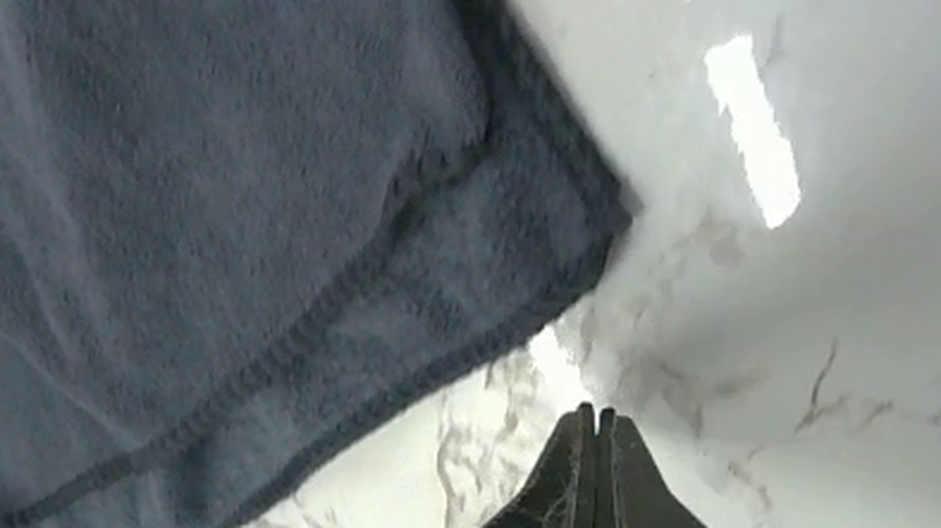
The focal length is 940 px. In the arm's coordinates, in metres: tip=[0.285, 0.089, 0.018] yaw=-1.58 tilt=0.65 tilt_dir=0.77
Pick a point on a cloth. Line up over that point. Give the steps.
Cloth: at (218, 161)
Where the gripper would land: (624, 409)
Error right in the image ≈ -0.077 m
Error up in the image ≈ 0.035 m
Image right, in the arm's axes = (cos(yaw), sin(yaw)) = (cos(-1.58), sin(-1.58)) = (-0.009, -1.000)
Image up, in the arm's axes = (-sin(yaw), cos(yaw)) = (1.000, -0.009)
Move = error right × image right + error up × image up = -0.077 × (-0.009, -1.000) + 0.035 × (1.000, -0.009) = (0.036, 0.077) m
New position = tip + move = (0.285, 0.089) + (0.036, 0.077) = (0.321, 0.166) m
Distance to move = √(0.036² + 0.077²) = 0.085 m
Already lined up (within 0.02 m)? 0.085 ≥ 0.02, so no
